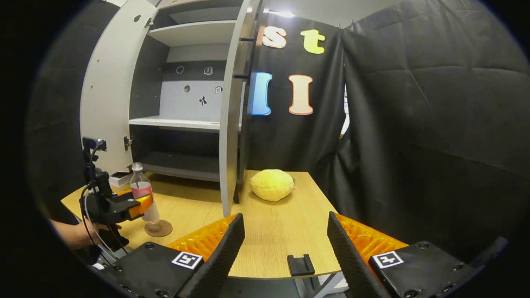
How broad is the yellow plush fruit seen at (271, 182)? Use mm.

179 mm

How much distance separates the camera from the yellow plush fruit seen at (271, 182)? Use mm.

674 mm

